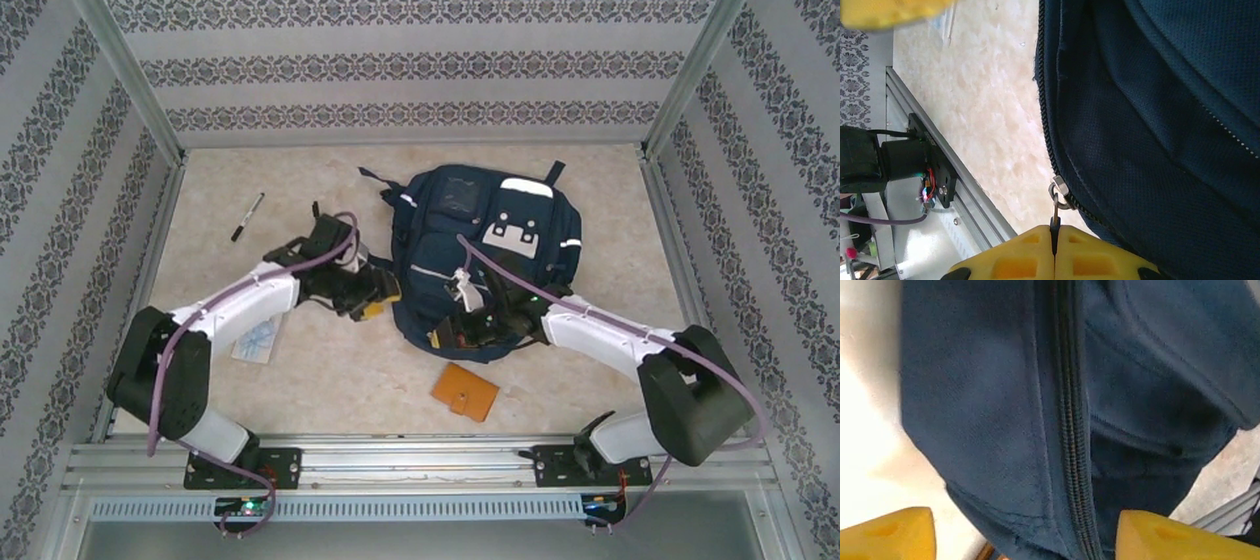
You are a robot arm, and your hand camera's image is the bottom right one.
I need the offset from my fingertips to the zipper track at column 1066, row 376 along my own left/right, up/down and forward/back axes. Right: 1.0 centimetres; up: 2.0 centimetres; forward: 3.3 centimetres.
